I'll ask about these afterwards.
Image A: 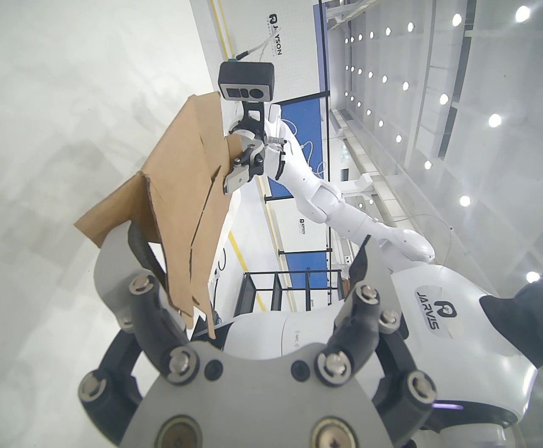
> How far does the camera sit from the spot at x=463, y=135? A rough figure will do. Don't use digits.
Three hundred thirty-eight centimetres.
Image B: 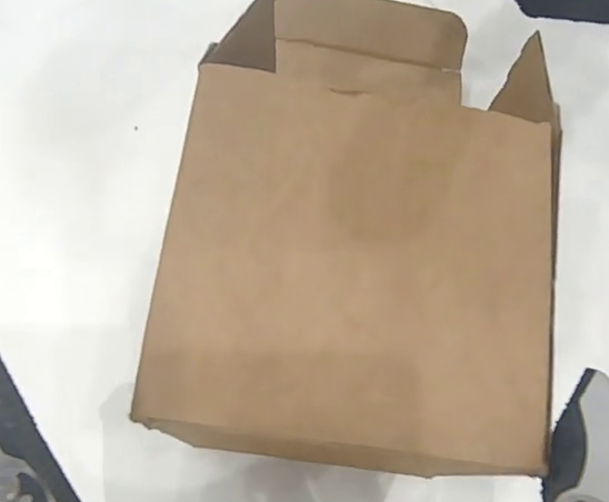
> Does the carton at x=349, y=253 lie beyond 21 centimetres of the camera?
No.
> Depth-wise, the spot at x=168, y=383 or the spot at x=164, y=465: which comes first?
The spot at x=168, y=383.
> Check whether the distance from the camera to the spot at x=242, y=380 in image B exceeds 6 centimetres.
Yes.
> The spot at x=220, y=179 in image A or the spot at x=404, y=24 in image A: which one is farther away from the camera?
The spot at x=404, y=24 in image A.
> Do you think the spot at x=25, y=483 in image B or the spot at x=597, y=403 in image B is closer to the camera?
The spot at x=25, y=483 in image B.
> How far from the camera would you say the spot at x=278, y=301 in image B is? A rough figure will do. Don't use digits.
Ten centimetres.
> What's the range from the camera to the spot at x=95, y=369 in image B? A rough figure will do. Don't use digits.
Seventeen centimetres.
